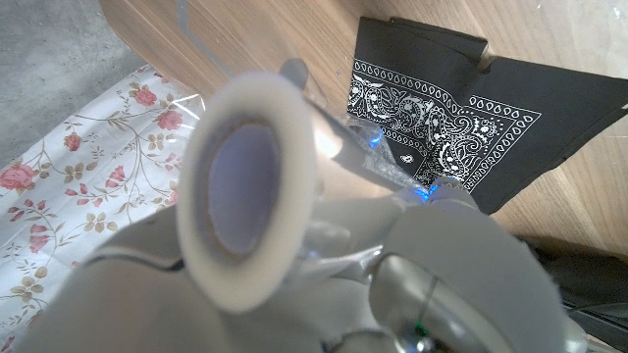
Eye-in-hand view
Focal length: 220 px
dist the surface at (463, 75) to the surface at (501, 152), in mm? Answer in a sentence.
Measured in 3D, the distance from the surface at (463, 75) to the surface at (501, 152) is 120 mm.
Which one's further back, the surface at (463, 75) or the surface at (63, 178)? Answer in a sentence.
Of the surface at (463, 75) and the surface at (63, 178), the more remote from the camera is the surface at (63, 178).
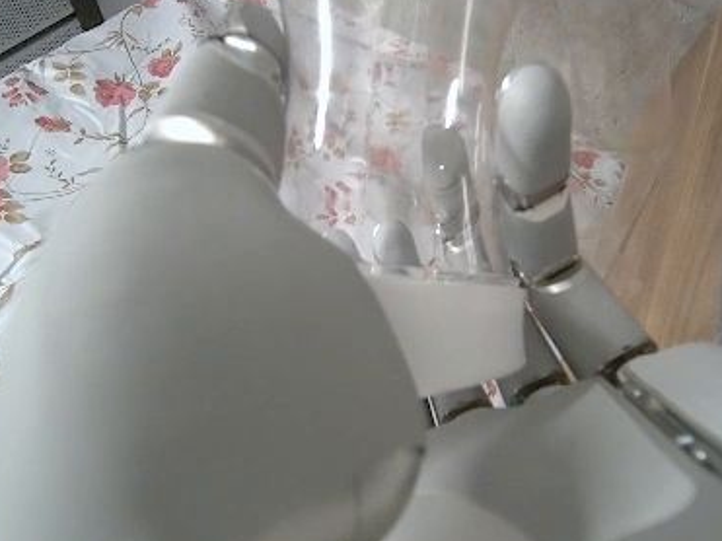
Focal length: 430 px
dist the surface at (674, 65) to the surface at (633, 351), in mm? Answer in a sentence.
Measured in 3D, the distance from the surface at (674, 65) to the surface at (633, 351) is 863 mm.
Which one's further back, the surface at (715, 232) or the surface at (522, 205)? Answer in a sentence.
Of the surface at (715, 232) and the surface at (522, 205), the more remote from the camera is the surface at (715, 232).
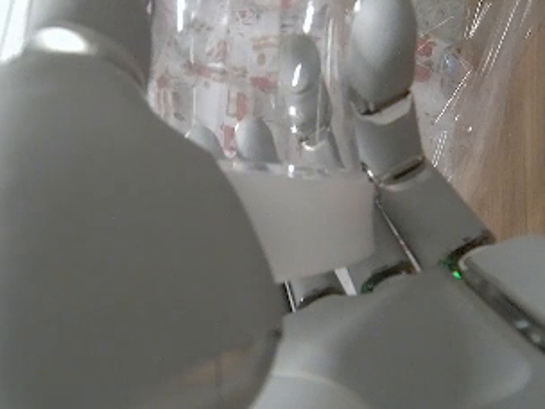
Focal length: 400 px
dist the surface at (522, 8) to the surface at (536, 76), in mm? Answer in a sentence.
Measured in 3D, the distance from the surface at (522, 8) to the surface at (536, 76) is 153 mm.
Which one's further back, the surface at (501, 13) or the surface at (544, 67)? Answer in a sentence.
Of the surface at (501, 13) and the surface at (544, 67), the more remote from the camera is the surface at (501, 13).
